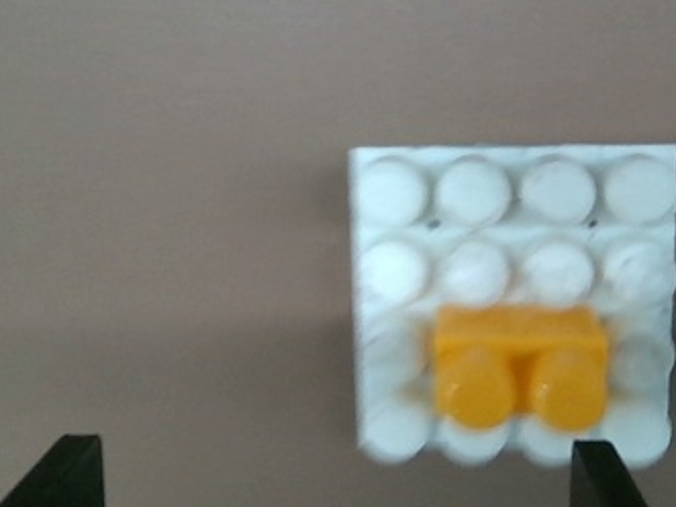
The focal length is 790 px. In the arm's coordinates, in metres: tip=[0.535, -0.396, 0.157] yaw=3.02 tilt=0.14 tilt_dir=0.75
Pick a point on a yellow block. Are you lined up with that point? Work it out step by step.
Yellow block: pixel (503, 360)
Where the gripper would land: (398, 241)
Gap right in the image: about 0.039 m
Gap up in the image: about -0.033 m
Image right, in the arm's axes = (cos(yaw), sin(yaw)) = (cos(3.02), sin(3.02)) = (-0.993, 0.121)
Image up, in the arm's axes = (-sin(yaw), cos(yaw)) = (-0.121, -0.993)
Move = gap right * image right + gap up * image up = 0.039 * (-0.993, 0.121) + (-0.033) * (-0.121, -0.993) = (-0.035, 0.037) m
Target = tip + move = (0.535, -0.396) + (-0.035, 0.037) = (0.500, -0.359) m
Length of the move = sqrt((-0.035)^2 + 0.037^2) = 0.051 m
Lined up (within 0.02 m)? 0.051 >= 0.02, so no
